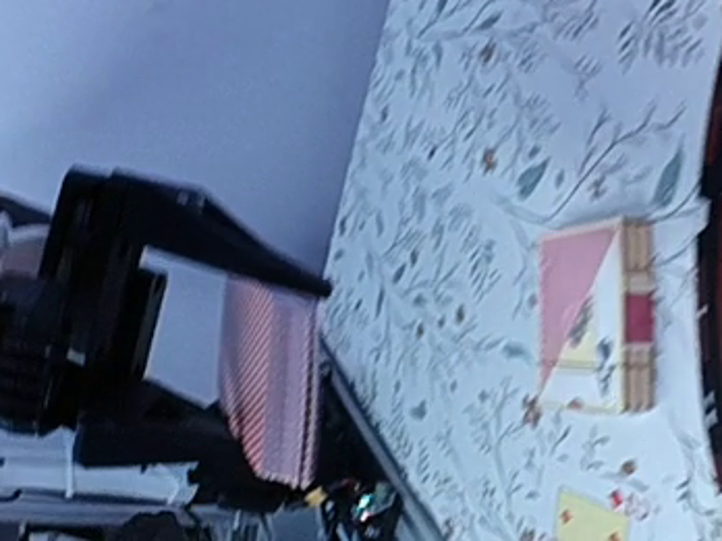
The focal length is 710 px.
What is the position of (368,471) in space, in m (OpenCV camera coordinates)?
(0.004, 0.170, 0.583)

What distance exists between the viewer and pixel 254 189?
726mm

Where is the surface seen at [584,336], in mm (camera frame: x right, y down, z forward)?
(105, 33, 325)

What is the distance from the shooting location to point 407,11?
0.58 meters

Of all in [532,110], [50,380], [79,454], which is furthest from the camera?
[532,110]

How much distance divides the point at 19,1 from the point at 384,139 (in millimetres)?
360

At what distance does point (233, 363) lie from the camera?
0.28m

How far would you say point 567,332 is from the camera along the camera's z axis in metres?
0.34

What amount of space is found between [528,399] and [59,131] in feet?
1.63

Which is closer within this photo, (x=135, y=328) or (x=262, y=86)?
(x=135, y=328)

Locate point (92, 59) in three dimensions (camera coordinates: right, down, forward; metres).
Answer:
(-0.256, -0.191, 0.612)

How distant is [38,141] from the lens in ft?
2.07

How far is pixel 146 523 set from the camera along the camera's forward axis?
0.323ft

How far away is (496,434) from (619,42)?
241 mm

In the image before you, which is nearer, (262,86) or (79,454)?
(79,454)

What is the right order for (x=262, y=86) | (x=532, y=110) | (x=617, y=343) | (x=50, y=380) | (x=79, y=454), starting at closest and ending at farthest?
(x=50, y=380) < (x=79, y=454) < (x=617, y=343) < (x=532, y=110) < (x=262, y=86)

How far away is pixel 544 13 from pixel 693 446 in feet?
0.87

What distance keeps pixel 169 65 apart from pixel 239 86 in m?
0.07

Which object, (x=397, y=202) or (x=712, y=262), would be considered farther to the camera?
(x=397, y=202)

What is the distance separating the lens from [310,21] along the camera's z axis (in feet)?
2.17

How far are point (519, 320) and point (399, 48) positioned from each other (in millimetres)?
288

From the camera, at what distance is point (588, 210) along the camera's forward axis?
35.6cm

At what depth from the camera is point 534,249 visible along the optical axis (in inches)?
15.64
